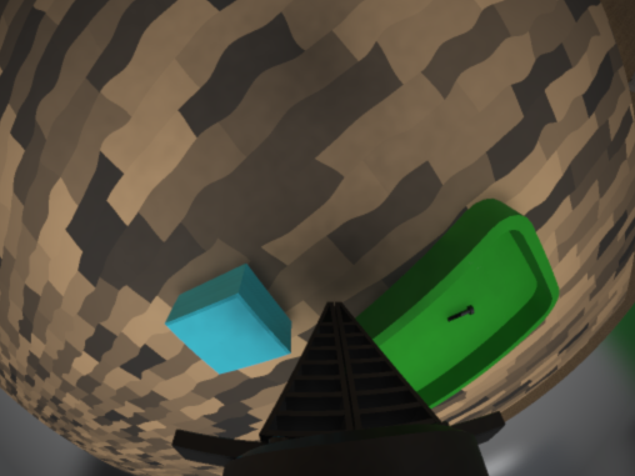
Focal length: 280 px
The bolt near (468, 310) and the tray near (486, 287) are 0.7 in apart.
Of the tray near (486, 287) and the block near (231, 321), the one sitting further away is the tray.
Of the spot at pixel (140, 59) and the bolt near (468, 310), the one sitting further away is the bolt near (468, 310).
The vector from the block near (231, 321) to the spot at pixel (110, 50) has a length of 4.9 in.
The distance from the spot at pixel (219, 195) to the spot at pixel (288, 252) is 1.5 in.
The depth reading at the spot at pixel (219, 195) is 4.1 in.
